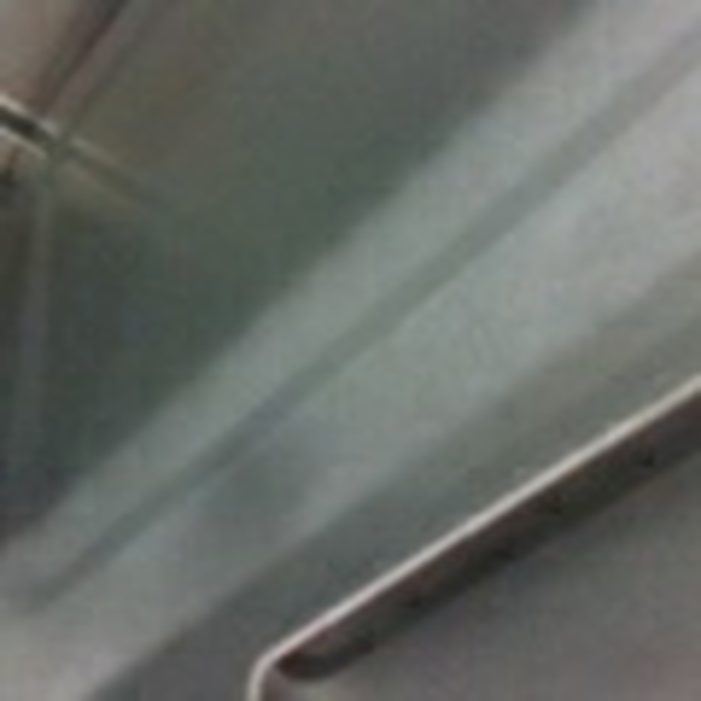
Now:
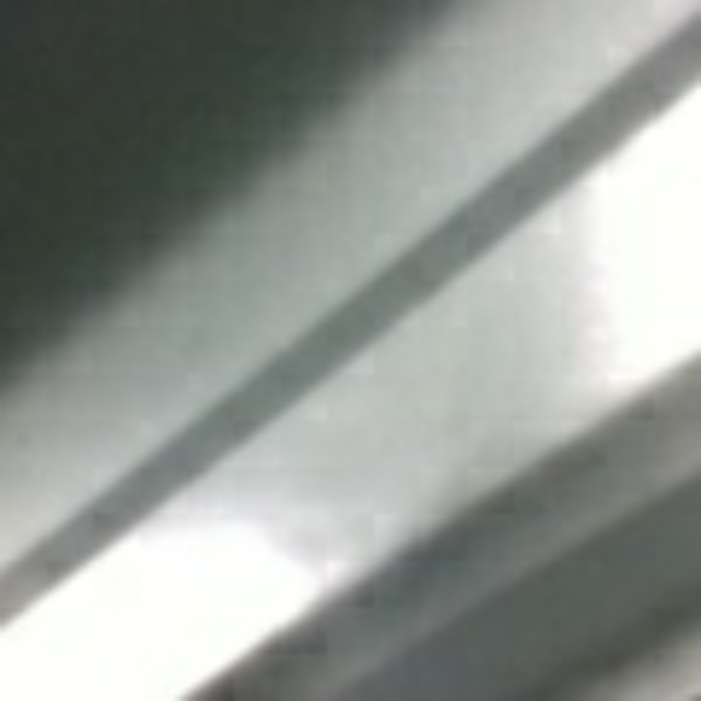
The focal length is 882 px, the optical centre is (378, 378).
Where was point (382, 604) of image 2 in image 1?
out of view
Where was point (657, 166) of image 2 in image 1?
out of view
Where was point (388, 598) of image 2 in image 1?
out of view
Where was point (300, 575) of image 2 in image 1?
out of view
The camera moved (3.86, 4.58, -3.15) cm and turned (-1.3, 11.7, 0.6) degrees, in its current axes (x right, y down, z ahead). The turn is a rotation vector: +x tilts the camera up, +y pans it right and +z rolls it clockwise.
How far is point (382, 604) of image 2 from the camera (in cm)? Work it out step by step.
Match in image 1: out of view, so can't triangulate
Estimated depth ≈ 7.7 cm
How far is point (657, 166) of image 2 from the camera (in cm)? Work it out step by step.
Match in image 1: out of view, so can't triangulate
Estimated depth ≈ 7.3 cm
